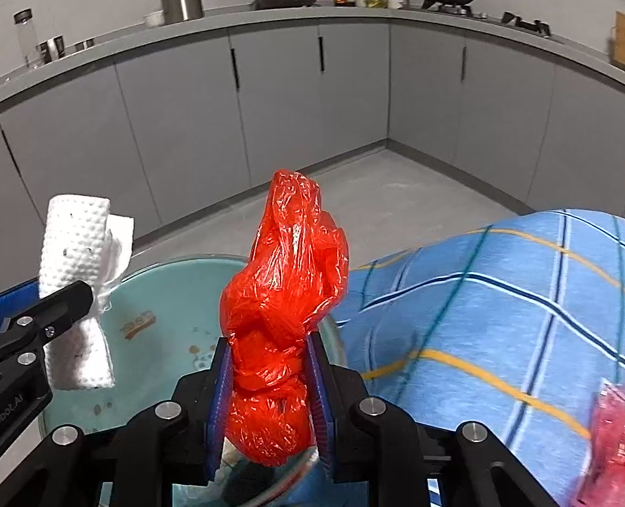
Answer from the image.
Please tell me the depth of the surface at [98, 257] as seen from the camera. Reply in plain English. About 14.4cm.
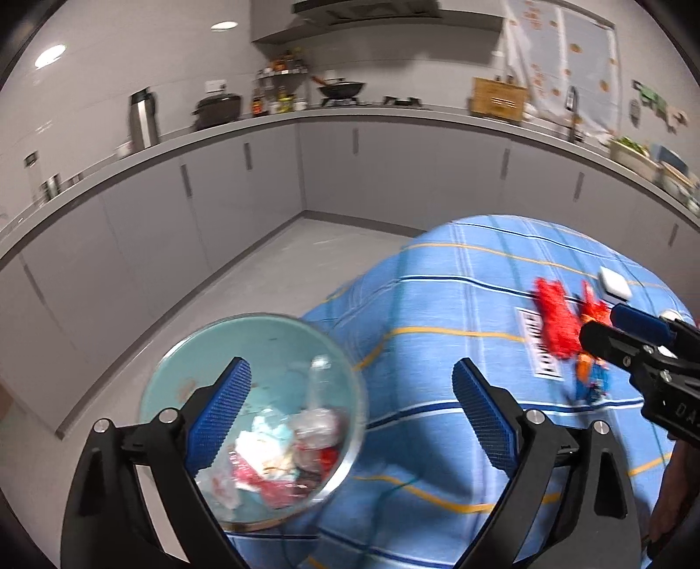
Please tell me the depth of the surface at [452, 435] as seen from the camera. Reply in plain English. About 15.9cm.
